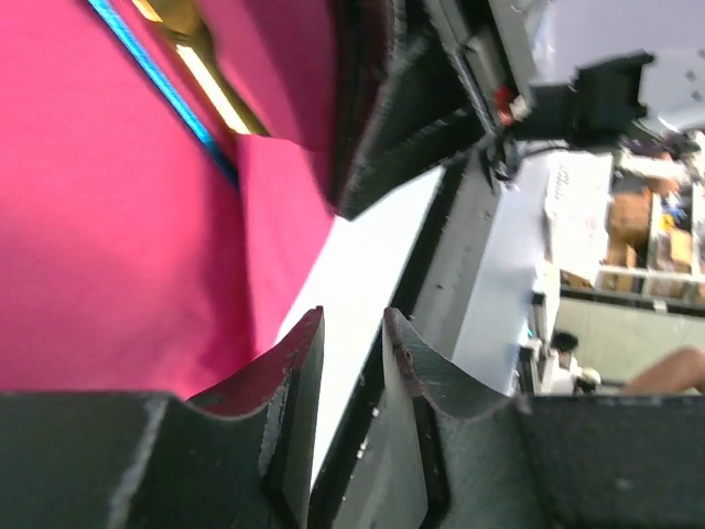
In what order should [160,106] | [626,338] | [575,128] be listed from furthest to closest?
[626,338], [575,128], [160,106]

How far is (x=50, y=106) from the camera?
0.111 meters

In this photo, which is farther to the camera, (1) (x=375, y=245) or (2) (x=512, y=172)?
(2) (x=512, y=172)

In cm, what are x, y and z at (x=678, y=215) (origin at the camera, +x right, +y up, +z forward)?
(270.8, 44.0, 358.3)

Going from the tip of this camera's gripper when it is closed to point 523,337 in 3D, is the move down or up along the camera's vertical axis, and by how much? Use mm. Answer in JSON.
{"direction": "down", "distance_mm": 120}

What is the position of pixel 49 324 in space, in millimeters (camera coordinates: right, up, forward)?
(-84, -16, 116)

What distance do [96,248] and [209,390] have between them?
0.072 m

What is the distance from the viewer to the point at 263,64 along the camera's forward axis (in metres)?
0.173

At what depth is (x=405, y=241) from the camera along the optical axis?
0.318 m

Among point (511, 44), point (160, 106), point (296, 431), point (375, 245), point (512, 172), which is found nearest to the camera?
point (296, 431)

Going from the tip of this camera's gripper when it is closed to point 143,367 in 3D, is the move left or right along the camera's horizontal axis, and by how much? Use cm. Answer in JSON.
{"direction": "left", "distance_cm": 6.9}

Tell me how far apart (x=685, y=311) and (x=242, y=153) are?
4.551 meters

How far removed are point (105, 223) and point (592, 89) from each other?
460 millimetres

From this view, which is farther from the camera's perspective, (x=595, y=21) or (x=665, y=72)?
(x=595, y=21)

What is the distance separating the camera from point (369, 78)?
168mm

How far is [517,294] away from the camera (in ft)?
2.383

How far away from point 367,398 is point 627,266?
4267 millimetres

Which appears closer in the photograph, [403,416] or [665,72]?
[403,416]

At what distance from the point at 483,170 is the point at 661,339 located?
427.8 centimetres

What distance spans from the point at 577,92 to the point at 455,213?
7.67 inches

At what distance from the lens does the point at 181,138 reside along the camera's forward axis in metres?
0.145

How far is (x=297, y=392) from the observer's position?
0.089 metres

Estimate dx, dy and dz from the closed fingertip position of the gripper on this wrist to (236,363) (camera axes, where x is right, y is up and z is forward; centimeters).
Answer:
(-4.8, -2.2, 3.0)

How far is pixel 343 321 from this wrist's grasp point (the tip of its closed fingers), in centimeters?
10.6

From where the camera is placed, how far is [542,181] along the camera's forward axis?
80.6 cm

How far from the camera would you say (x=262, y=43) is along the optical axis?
171mm

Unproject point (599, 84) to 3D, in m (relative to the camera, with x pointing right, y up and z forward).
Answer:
(0.240, 0.181, 0.419)
